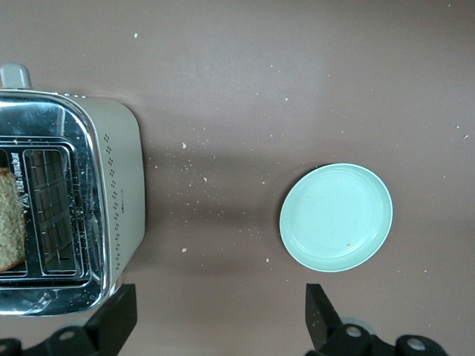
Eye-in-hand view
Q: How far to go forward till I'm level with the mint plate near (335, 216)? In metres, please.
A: About 0.346 metres.
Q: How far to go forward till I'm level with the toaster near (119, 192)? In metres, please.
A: About 0.186 metres.
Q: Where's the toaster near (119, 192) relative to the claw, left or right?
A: That's left.
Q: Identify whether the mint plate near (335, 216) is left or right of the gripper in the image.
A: Going by the photo, right.
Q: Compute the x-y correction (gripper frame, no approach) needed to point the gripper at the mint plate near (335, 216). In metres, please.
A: The gripper should go 0.179 metres to the right and 0.031 metres down.
